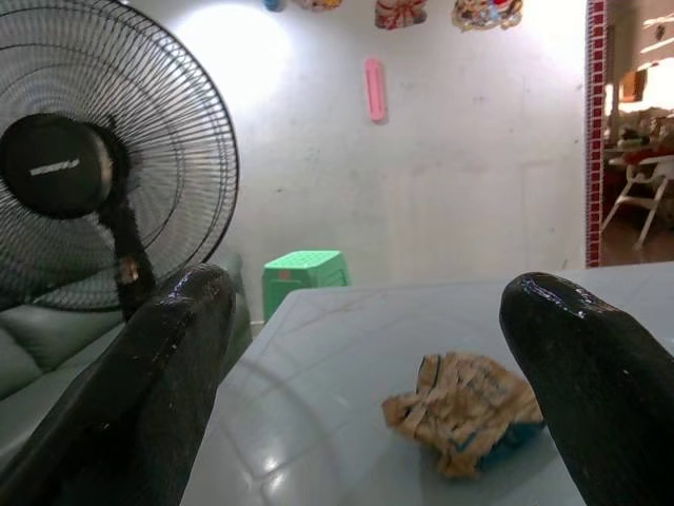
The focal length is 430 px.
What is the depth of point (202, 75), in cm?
56.9
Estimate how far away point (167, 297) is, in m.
0.08
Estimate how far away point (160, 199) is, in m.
0.63
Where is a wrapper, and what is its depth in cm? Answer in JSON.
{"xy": [469, 409], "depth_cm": 33.1}
